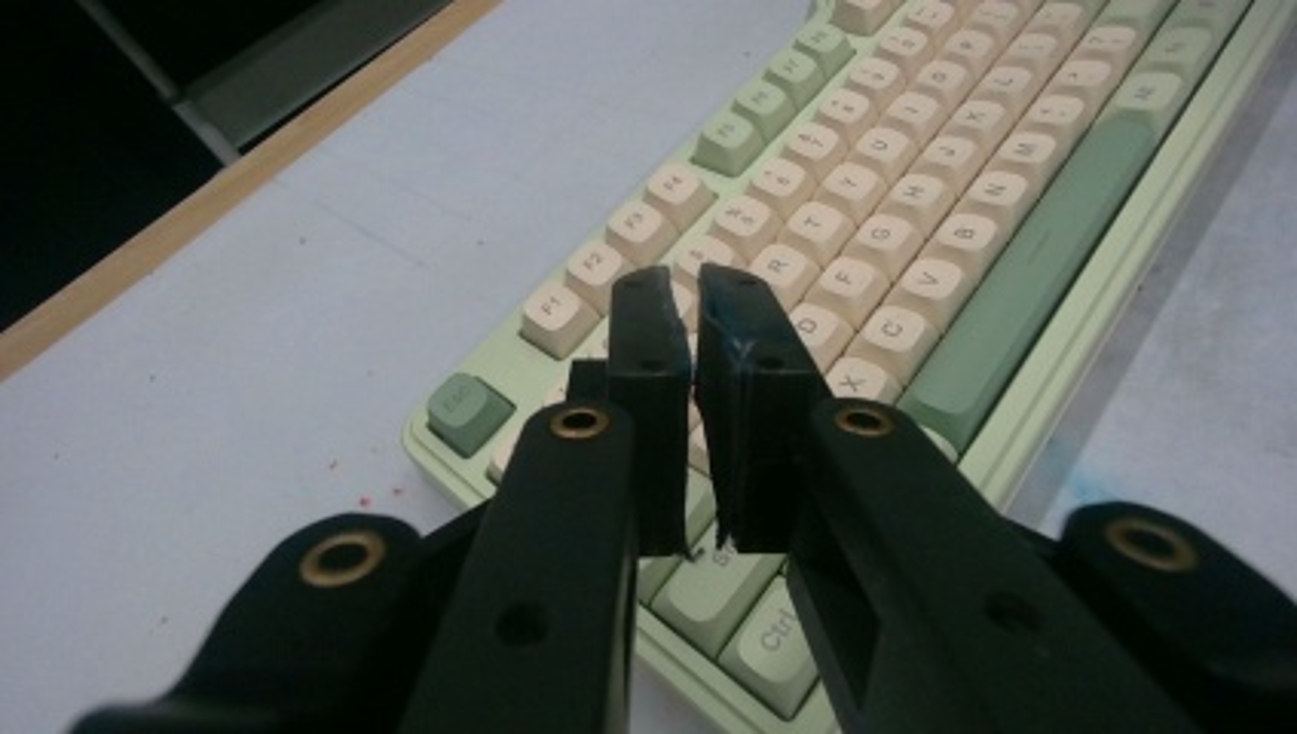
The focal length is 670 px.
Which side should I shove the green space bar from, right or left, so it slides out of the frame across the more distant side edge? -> Right.
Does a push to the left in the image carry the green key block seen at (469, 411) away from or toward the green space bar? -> Away from.
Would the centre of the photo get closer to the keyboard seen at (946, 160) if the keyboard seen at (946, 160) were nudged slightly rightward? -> No.
